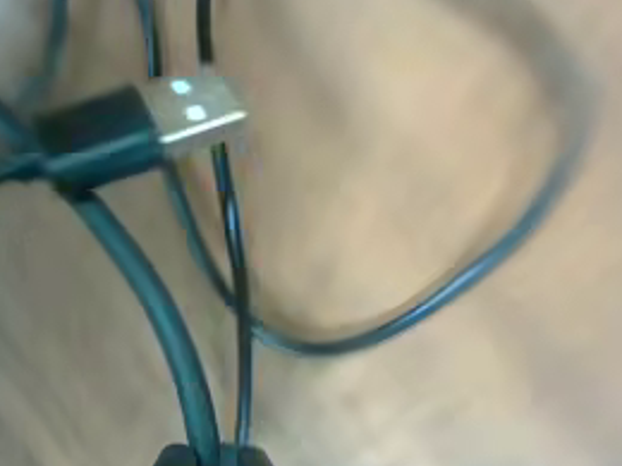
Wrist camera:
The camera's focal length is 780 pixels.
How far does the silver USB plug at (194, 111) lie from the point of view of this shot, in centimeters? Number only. 18.6
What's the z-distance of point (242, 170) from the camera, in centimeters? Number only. 20.7
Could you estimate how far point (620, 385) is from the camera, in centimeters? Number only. 22.3
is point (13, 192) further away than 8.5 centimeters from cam yep
